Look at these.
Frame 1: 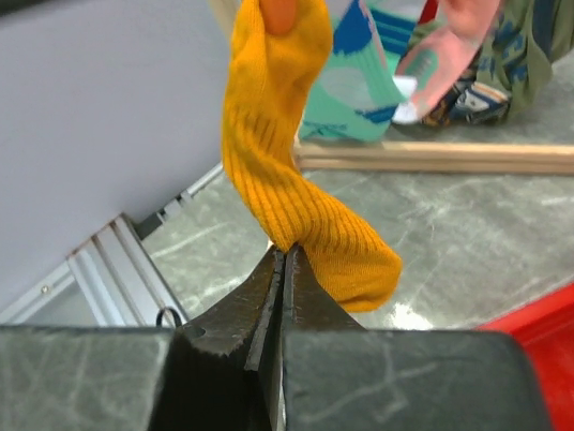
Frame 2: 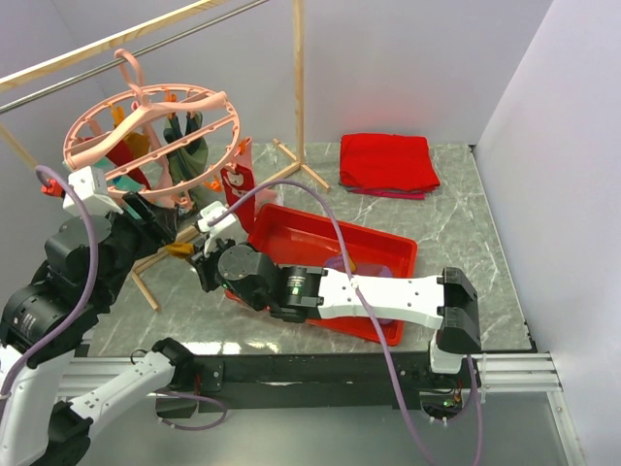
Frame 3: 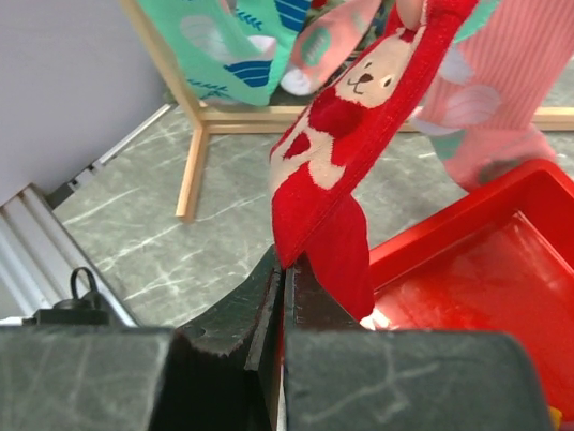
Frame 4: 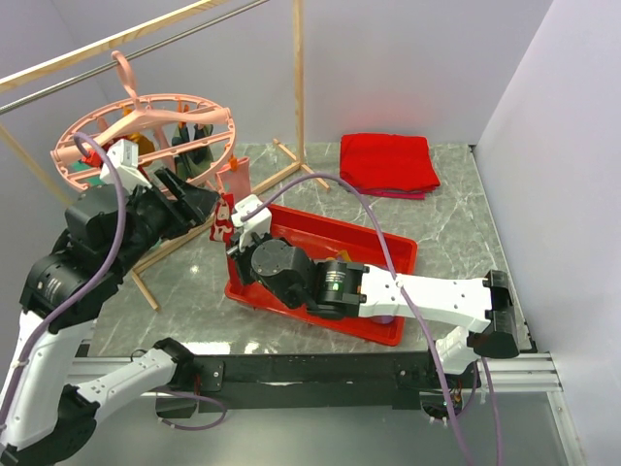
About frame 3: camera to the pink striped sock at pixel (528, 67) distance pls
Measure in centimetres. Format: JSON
{"value_cm": 27.6}
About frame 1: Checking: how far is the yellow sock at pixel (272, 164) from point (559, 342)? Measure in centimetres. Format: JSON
{"value_cm": 36.4}
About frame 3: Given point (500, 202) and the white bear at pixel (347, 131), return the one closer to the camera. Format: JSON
{"value": "white bear at pixel (347, 131)"}
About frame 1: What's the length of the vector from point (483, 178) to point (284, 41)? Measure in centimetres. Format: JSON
{"value_cm": 39.2}
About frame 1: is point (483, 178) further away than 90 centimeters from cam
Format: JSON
{"value": false}
